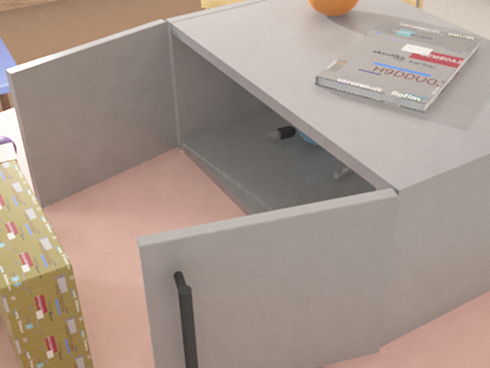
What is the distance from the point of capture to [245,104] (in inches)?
42.45

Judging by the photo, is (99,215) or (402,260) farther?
(99,215)

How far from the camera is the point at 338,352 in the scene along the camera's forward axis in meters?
0.704

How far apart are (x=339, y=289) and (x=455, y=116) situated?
0.726 ft

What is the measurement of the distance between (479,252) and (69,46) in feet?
9.550

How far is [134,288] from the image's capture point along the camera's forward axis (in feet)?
2.665

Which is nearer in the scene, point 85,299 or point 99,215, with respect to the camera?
point 85,299

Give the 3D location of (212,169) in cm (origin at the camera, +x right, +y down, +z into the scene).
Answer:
(-4.6, -2.1, 98.7)

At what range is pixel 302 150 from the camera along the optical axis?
3.351 feet

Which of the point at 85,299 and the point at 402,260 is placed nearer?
the point at 402,260

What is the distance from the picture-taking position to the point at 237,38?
895mm

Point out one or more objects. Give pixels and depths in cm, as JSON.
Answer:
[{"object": "plug", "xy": [282, 133], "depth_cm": 104.0}]

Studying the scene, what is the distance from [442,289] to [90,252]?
1.370 ft

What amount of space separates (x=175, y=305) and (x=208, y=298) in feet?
0.096

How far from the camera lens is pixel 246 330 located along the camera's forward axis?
0.649 m

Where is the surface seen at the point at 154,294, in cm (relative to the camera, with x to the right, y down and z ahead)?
(-7.6, 9.3, 59.3)

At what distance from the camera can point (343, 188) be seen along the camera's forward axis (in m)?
0.941

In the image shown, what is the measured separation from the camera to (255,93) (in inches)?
31.30
